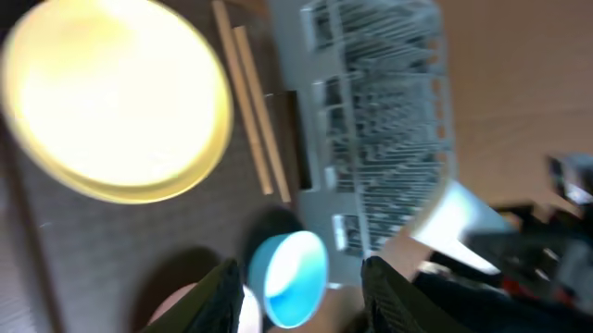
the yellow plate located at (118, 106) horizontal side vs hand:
left
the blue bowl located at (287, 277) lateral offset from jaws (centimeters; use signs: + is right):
-1.6
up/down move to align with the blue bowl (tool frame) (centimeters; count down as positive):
+26.4
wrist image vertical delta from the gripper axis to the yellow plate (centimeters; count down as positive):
-0.2
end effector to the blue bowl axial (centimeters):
24.9
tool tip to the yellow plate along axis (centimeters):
19.5
